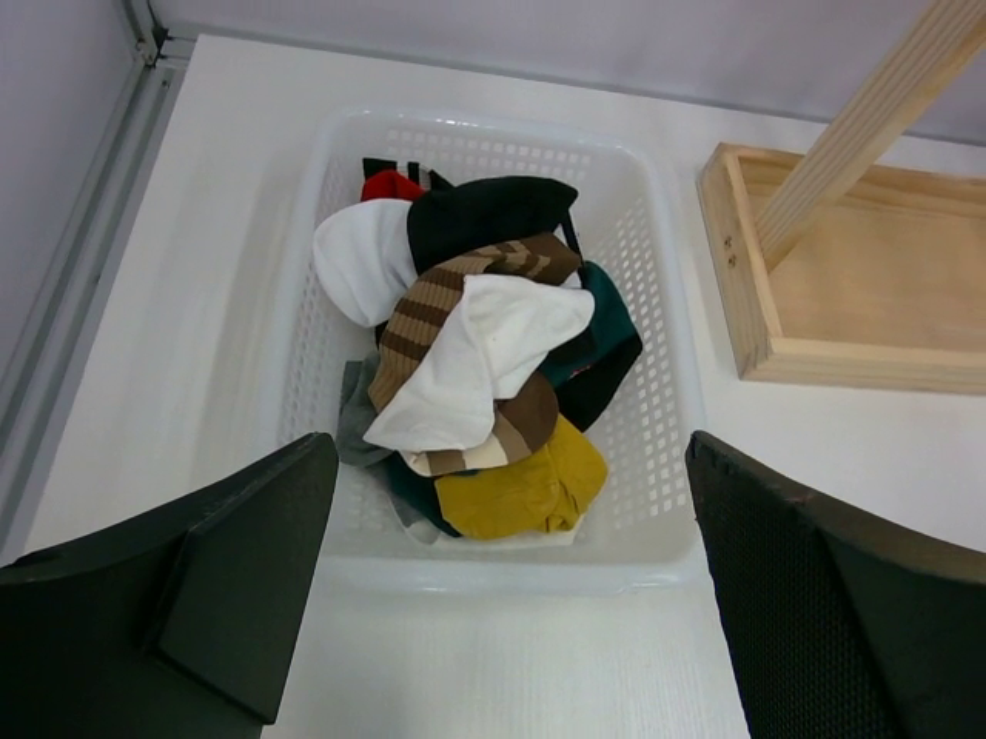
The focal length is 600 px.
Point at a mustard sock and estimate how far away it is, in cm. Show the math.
Location: (539, 493)
Edge pixels: (456, 528), (600, 455)
Span in pixels = sqrt((600 - 456)^2 + (528 - 455)^2) = 161 px
True span ≈ 10.8 cm
Depth = focal length * true span / span in pixels = 600 * 10.8 / 161 = 40.2 cm
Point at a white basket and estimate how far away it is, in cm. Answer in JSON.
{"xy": [638, 535], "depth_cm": 39.1}
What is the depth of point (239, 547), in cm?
10.1
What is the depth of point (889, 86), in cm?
39.4
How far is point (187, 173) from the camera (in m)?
0.523
